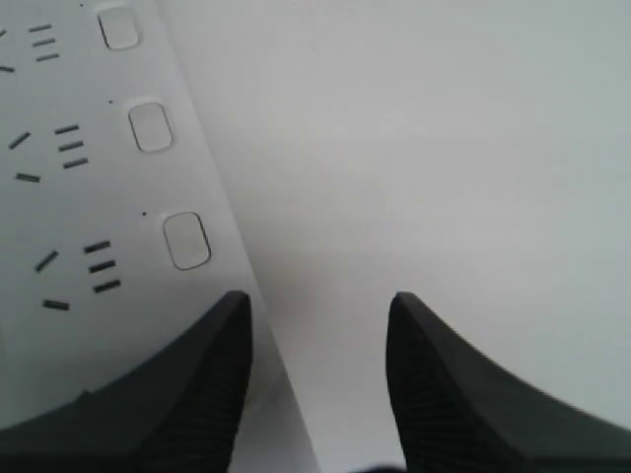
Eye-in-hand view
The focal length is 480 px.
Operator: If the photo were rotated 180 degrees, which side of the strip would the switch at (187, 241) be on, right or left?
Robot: left
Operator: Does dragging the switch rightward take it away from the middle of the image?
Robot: no
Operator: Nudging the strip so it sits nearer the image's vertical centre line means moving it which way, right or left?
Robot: right
